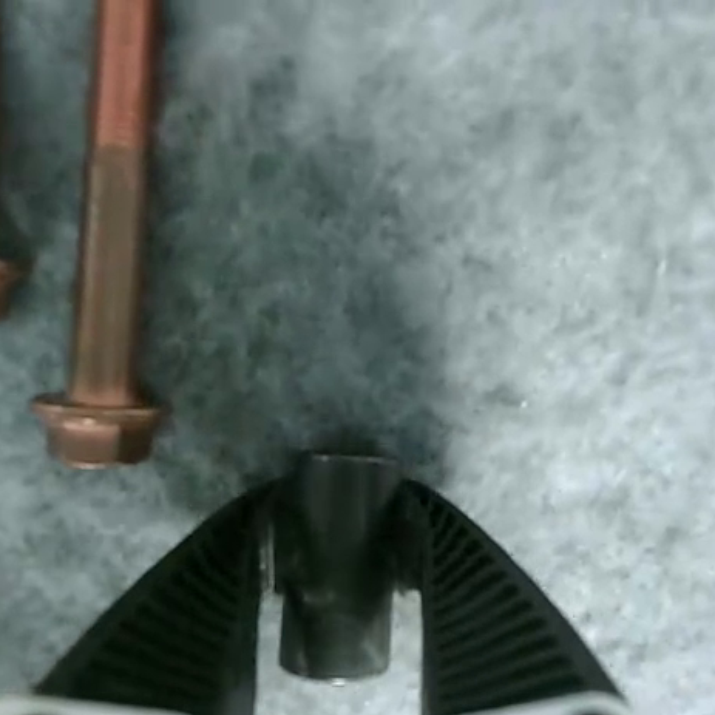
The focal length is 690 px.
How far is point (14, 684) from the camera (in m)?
0.120
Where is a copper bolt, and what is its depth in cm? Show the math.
Pixel: (101, 423)
Edge pixels: (95, 78), (96, 467)
Apparent span = sqrt((96 - 95)^2 + (467 - 78)^2) = 389 px
True span: about 5.7 cm
Depth = focal length * true span / apparent span = 690 * 5.7 / 389 = 10.1 cm
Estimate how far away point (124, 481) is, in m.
0.116
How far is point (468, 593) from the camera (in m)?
0.095
